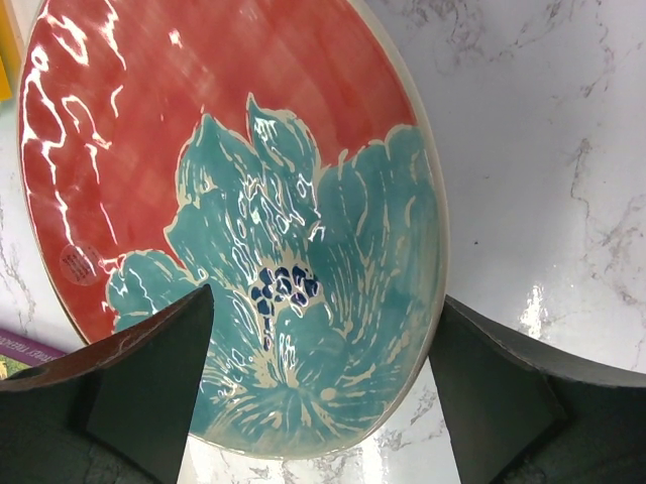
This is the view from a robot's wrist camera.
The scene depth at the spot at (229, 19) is 13.4 cm.
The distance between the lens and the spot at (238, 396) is 18.7 cm.
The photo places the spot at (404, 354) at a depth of 13.0 cm.
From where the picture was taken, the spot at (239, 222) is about 16.7 cm away.
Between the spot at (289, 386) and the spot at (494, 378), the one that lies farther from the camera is the spot at (289, 386).
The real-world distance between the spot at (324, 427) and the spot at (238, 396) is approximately 5.1 cm.
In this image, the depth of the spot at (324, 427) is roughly 15.7 cm.
